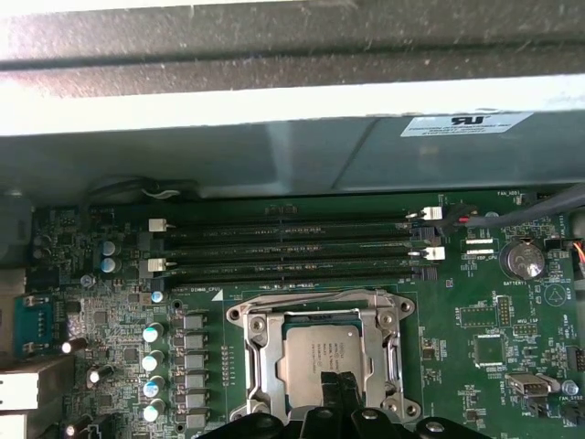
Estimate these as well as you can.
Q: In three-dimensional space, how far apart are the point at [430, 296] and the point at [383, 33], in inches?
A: 6.8
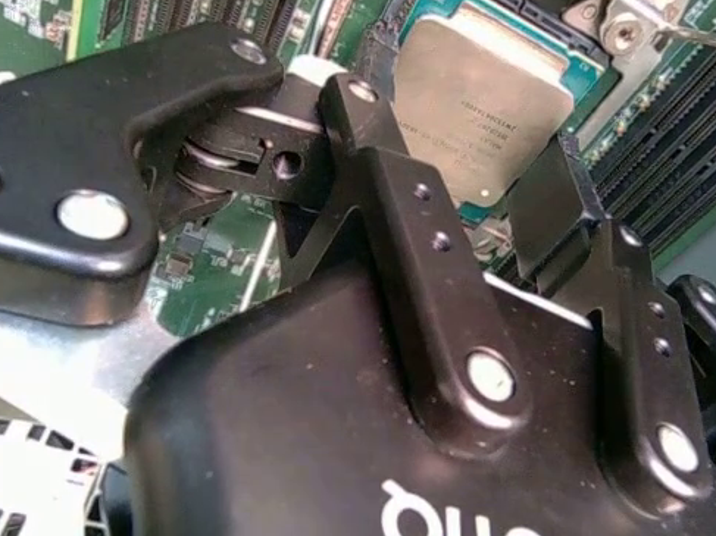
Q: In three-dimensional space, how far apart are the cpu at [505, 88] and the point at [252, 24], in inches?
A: 2.3
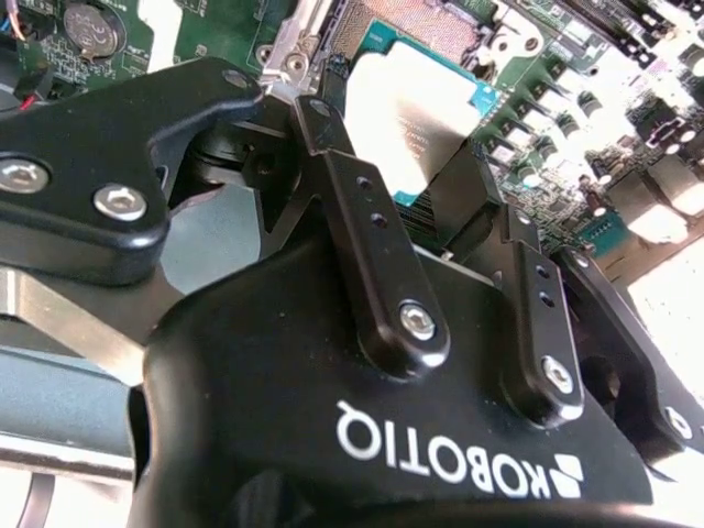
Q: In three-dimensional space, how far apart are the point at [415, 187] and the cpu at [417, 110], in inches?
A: 1.1
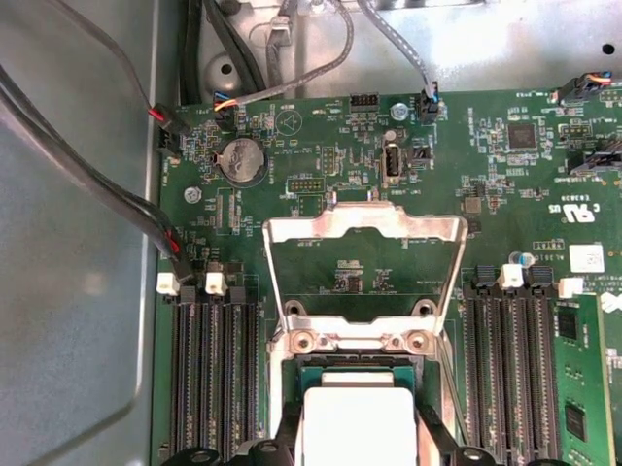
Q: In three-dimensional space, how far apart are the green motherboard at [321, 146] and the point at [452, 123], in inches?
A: 2.3
